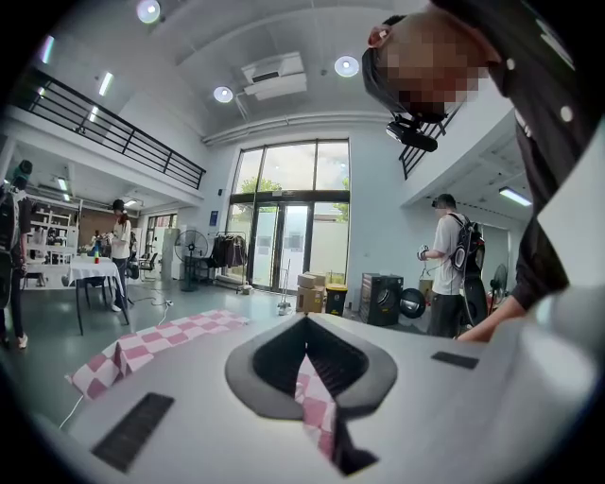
what depth is the spot at pixel (326, 192) at
Answer:
around 3.42 metres
Please tell me the depth of the spot at pixel (288, 234) as seen from the camera.
Answer:
around 3.62 metres
Looking at this photo, what's the depth of the spot at pixel (232, 301)?
Answer:
around 2.76 metres
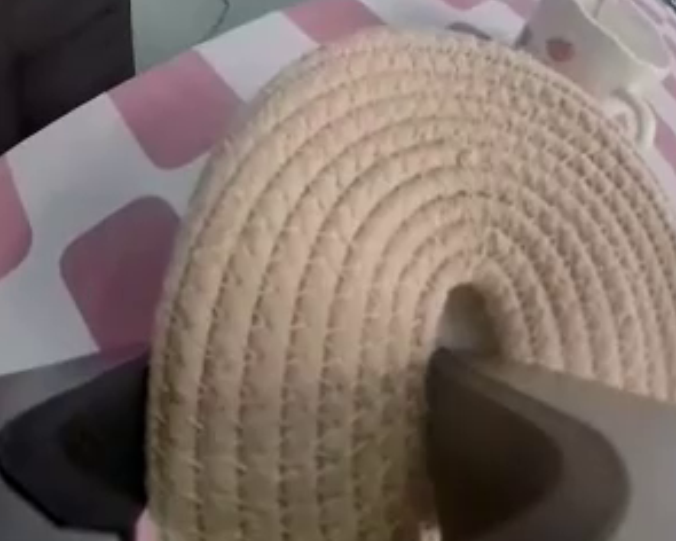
what depth is the spot at pixel (166, 8) at
Answer:
around 1.14 metres
Please tell me the depth of the spot at pixel (136, 170) as seen from the camera.
Answer:
around 0.14 metres
Looking at this photo, what's the depth of the spot at pixel (63, 163)?
Answer:
around 0.13 metres
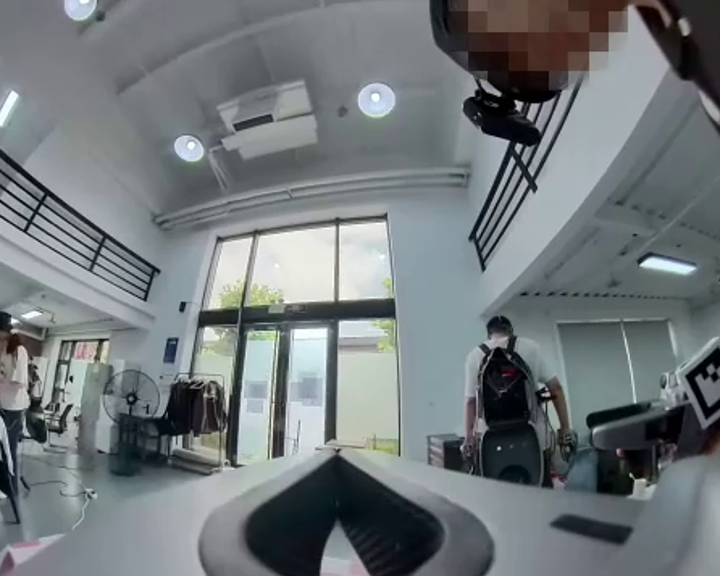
what depth is the spot at pixel (365, 415) at
Answer:
around 3.05 metres
Please tell me the depth of the spot at pixel (397, 276) as seen from the camera.
Answer:
around 3.63 metres
Looking at this photo, what's the depth of the spot at pixel (302, 128)?
Answer:
around 3.50 metres
